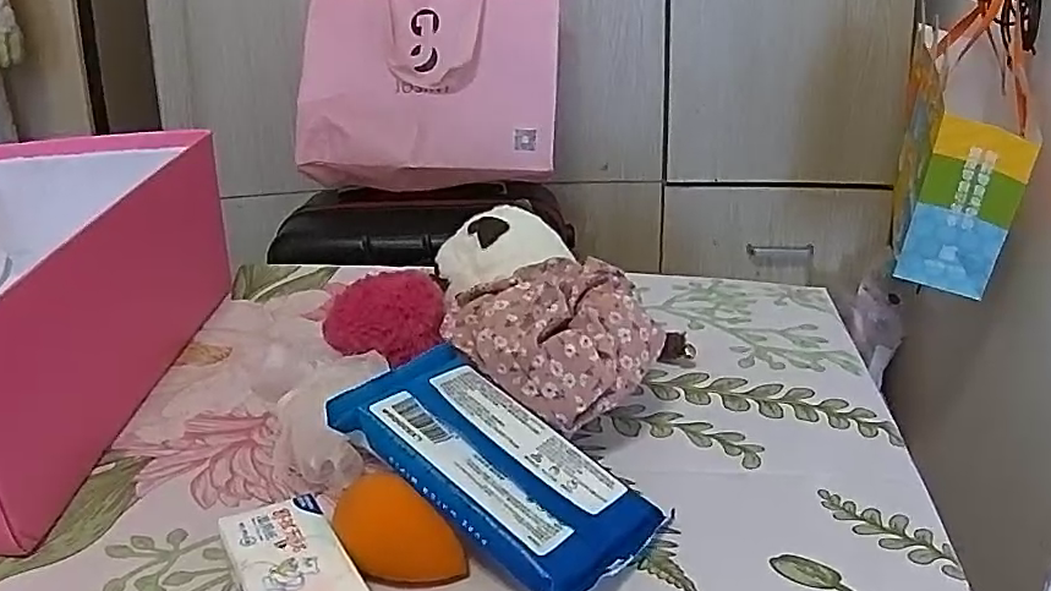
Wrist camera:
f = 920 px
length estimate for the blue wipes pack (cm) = 12.6
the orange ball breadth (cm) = 3.7
